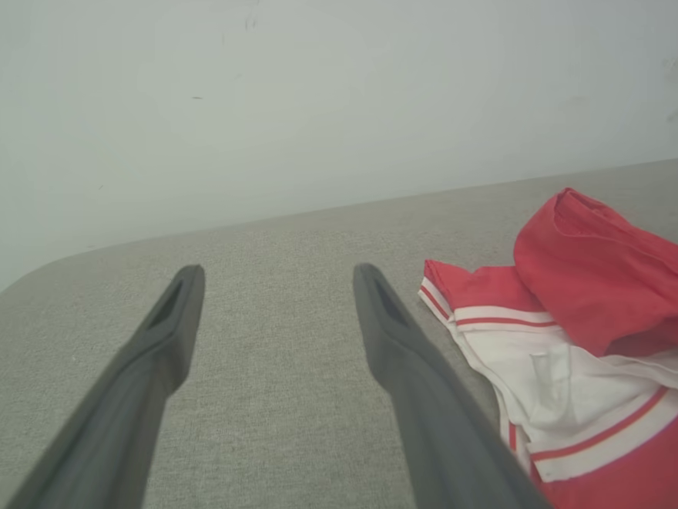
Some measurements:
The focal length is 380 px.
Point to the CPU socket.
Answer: Not in the image.
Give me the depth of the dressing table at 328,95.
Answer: No dressing table visible.
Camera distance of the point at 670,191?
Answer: 462 mm.
